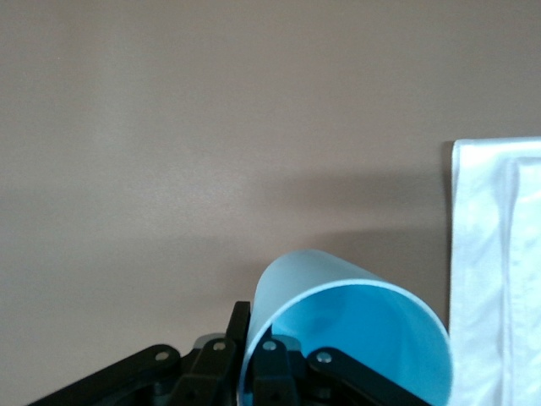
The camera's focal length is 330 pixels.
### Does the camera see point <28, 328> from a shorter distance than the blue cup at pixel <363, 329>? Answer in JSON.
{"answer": false}

